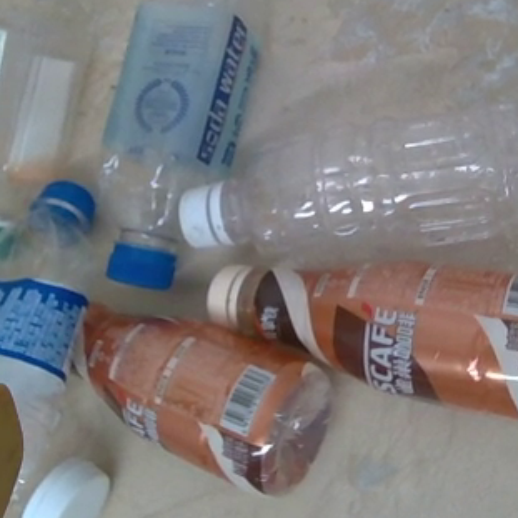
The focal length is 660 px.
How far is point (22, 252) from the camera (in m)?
0.329
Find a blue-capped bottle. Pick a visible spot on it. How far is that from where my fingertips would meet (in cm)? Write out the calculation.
Where the fingertips would meet: at (343, 417), depth ≈ 9.4 cm
Blue-capped bottle: at (174, 122), depth ≈ 31.4 cm
Forward = object depth - fingertip depth = 31.4 - 9.4 = 22.0 cm
Right of the fingertips ≈ -8.0 cm
Down from the fingertips ≈ -6.2 cm
Total distance = √(forward² + right² + down²) = √(22.0² + (-8.0)² + (-6.2)²) = 24.2 cm
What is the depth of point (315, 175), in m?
0.282
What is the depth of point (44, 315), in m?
0.293
